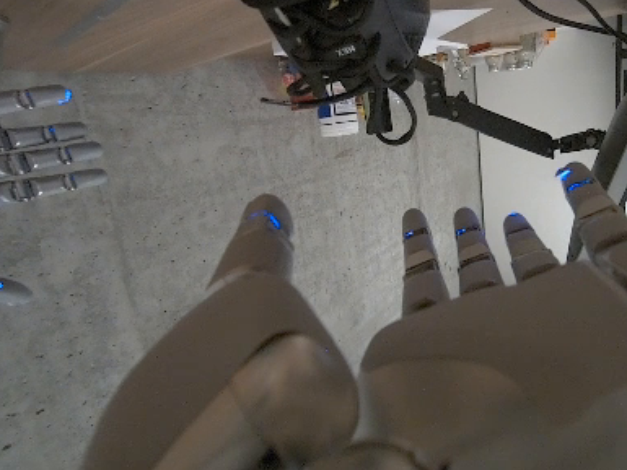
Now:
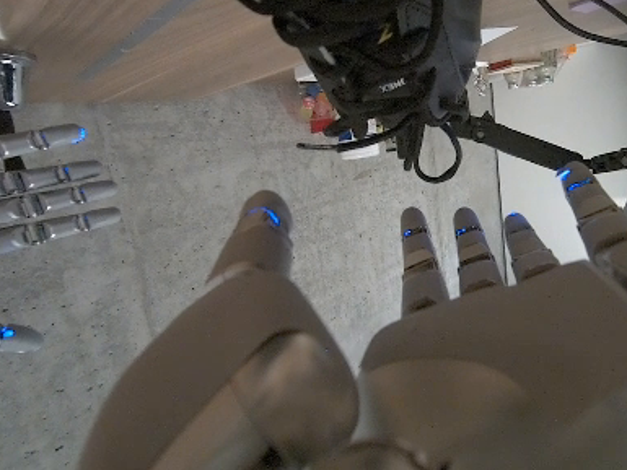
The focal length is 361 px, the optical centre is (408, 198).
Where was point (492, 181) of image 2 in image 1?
[473, 163]
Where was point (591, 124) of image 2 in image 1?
[570, 109]
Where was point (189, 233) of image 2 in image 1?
[168, 206]
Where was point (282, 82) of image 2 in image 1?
[261, 58]
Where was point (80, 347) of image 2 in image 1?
[59, 314]
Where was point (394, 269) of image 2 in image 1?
[375, 248]
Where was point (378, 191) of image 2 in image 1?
[359, 170]
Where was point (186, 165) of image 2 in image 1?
[164, 138]
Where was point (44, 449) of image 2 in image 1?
[26, 412]
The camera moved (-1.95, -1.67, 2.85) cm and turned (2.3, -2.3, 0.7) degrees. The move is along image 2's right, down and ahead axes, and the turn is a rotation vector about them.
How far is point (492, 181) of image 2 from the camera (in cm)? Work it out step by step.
Match in image 1: (473, 163)
Lens distortion: small
Without the rotation = (473, 163) rotated by (-2.3, 2.3, -0.7) degrees = (488, 176)
Disparity in y = 176 − 181 = -5 px, too small to triangulate
Depth ≈ 225.2 cm
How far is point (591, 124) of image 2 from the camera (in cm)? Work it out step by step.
Match in image 1: (570, 109)
Lens distortion: small, but non-square pixels can throw off triangulation
Depth ≈ 180.5 cm
